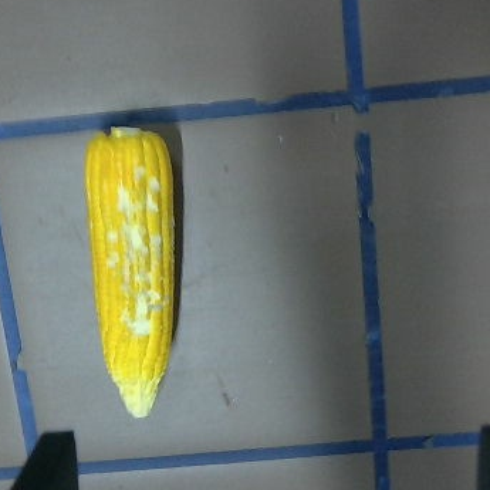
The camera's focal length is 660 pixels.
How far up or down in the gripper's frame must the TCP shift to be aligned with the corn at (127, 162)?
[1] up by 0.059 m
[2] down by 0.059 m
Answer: [1]
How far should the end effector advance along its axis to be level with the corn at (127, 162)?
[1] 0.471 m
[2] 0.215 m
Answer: [2]
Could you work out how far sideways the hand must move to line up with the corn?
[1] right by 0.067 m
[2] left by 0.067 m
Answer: [2]
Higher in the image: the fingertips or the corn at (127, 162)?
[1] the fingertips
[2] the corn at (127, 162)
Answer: [2]
